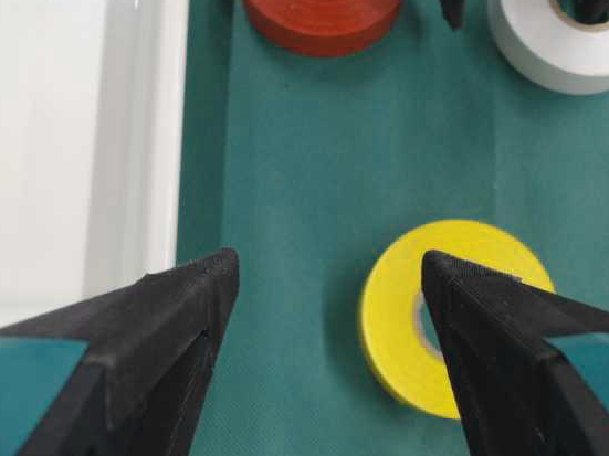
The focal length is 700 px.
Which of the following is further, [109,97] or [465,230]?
[109,97]

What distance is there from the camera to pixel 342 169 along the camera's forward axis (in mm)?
290

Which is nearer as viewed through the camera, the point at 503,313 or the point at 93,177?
the point at 503,313

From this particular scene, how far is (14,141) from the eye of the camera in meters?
0.286

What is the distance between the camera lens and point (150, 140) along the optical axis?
248 millimetres

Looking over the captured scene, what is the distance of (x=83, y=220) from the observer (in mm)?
280

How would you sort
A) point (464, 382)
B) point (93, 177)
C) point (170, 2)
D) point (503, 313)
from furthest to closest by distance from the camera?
point (93, 177), point (170, 2), point (464, 382), point (503, 313)

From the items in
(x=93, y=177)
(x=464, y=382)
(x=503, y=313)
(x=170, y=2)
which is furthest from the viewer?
(x=93, y=177)

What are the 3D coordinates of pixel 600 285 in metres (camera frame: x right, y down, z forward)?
(0.120, 0.023, 0.283)

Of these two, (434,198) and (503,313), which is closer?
(503,313)

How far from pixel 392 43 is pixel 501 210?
86mm

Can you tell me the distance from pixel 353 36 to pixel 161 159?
0.326 ft

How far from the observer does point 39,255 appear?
0.903 ft

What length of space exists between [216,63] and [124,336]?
8.42 inches

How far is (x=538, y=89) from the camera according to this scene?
0.991ft

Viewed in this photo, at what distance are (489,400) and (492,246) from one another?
0.142 metres

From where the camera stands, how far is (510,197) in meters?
0.290

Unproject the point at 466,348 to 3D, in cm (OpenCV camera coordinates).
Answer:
(3.2, 2.4, 13.9)

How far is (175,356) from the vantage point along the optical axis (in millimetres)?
121

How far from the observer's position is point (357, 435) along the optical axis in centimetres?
26.5

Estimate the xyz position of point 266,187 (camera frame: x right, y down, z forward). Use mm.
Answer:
(-15, -17, 287)

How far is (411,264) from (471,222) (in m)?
0.028
